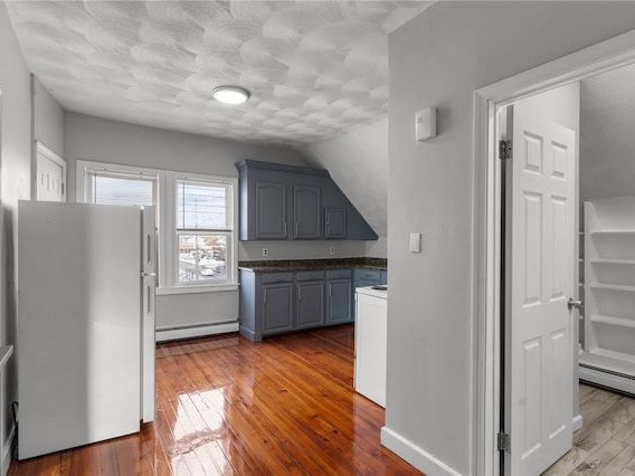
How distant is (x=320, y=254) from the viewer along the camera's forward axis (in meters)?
5.79

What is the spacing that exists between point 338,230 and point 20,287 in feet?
13.0

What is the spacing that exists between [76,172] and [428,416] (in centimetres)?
412

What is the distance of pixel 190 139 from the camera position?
473cm

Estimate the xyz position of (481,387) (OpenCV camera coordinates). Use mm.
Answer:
(788, 717, 1789)

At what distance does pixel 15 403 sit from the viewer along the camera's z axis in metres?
2.35

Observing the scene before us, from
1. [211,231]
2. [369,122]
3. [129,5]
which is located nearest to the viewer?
[129,5]

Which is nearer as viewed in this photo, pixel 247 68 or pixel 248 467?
pixel 248 467

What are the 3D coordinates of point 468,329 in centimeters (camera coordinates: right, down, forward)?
(75, 45, 183)

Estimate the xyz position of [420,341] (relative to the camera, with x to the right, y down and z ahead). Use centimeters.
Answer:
(59, 58, 211)

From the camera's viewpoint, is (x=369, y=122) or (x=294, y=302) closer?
(x=369, y=122)

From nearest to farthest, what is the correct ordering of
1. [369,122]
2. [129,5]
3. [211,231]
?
[129,5], [369,122], [211,231]

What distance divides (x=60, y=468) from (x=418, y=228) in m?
2.45

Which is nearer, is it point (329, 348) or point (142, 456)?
point (142, 456)

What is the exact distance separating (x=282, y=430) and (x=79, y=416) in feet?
4.15

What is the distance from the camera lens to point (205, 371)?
3620 millimetres

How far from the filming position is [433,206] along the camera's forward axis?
2.03 meters

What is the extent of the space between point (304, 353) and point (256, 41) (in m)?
3.09

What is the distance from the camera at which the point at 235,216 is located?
5.03 metres

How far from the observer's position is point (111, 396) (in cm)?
245

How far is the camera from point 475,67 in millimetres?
1806

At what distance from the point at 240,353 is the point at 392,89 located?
3.16 metres

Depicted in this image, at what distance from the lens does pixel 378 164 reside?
15.1 ft
